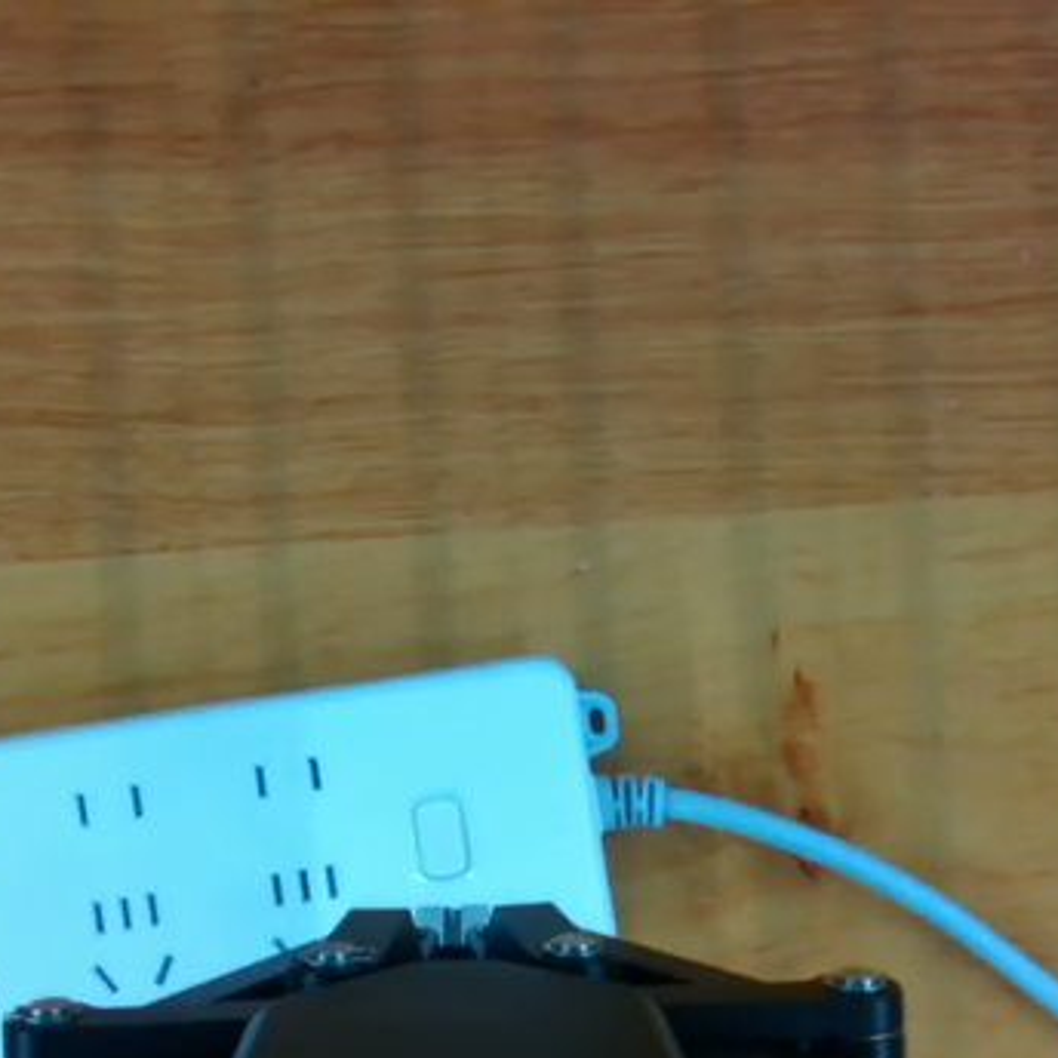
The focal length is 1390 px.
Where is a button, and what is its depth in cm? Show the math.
Position in the image: (435, 816)
Opposite edges: (435, 799), (446, 878)
Size in the image = √((446 − 435)² + (878 − 799)²) = 80 px
Physical size ≈ 1.8 cm
Depth = focal length × physical size / size in the image = 1390 × 1.8 / 80 = 31.3 cm
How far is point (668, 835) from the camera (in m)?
0.347
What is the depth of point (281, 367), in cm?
35.0
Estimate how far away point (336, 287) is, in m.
0.350
